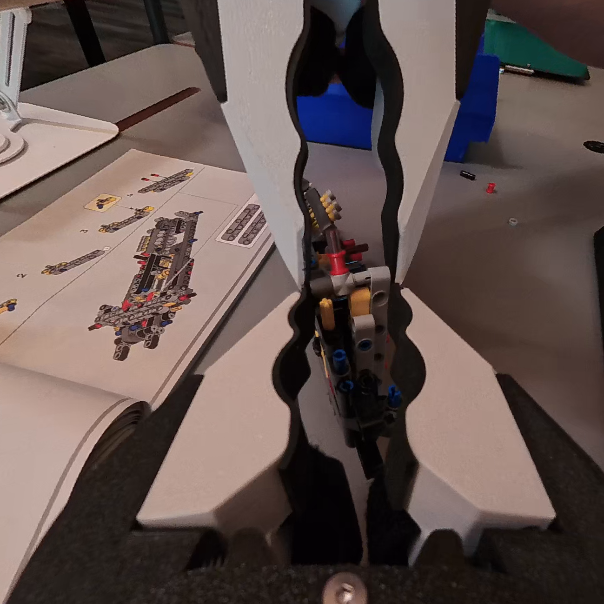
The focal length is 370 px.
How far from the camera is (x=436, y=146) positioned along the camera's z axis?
0.412ft

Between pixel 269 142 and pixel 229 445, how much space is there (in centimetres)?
9.4

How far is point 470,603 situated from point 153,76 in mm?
688

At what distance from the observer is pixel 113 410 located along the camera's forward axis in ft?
0.60

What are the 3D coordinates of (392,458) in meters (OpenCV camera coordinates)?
(0.033, 0.057, 0.126)

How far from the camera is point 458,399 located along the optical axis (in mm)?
81

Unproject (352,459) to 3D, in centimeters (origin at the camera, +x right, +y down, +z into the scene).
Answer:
(2.7, 8.2, 18.5)

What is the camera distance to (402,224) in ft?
0.43

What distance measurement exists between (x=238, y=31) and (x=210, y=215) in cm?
22.8

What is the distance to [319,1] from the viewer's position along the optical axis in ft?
0.47

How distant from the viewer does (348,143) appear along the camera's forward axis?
1.436 feet

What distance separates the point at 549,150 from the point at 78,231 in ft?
1.65

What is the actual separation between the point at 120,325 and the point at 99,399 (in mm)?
73

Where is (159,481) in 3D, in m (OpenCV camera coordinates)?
(-0.025, 0.033, 0.070)

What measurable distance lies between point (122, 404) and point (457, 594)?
176 mm

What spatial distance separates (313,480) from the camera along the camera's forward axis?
17.8cm

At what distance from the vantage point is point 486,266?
0.29 m

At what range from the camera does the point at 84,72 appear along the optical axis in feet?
1.95
